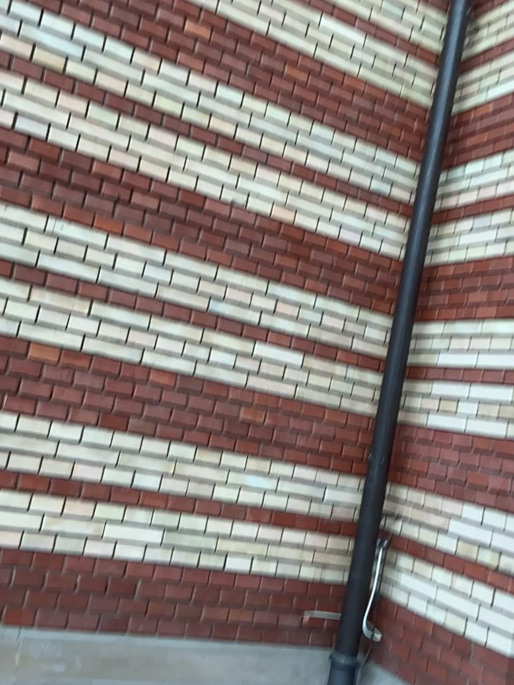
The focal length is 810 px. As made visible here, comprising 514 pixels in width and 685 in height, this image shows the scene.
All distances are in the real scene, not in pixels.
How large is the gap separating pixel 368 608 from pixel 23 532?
5.10 ft

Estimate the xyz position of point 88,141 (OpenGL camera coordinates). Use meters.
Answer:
(-0.68, 0.82, -3.26)

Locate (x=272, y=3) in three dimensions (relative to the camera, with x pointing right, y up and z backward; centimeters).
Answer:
(7, 156, -367)

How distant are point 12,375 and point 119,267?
604 mm

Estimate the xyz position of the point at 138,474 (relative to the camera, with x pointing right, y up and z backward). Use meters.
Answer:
(-0.49, -0.54, -3.34)

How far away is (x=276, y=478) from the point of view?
364 centimetres

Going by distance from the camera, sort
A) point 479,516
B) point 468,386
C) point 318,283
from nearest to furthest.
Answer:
point 479,516 < point 468,386 < point 318,283

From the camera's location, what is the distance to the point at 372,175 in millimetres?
3884

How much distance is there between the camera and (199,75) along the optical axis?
3.49m

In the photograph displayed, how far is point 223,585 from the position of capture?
351cm

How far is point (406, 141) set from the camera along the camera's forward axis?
3970mm

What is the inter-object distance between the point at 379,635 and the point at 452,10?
119 inches

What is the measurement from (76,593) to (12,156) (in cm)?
173

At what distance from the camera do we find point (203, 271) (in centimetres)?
349

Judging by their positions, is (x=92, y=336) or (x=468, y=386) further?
(x=468, y=386)

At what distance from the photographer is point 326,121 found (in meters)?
3.78

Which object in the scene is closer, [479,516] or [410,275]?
[479,516]

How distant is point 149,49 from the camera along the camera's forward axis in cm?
338

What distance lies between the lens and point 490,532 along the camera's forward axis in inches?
125

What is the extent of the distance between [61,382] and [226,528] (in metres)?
0.96

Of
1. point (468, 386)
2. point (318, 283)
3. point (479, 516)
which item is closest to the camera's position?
point (479, 516)

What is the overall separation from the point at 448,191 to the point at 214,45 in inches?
51.5

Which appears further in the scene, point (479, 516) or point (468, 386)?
point (468, 386)
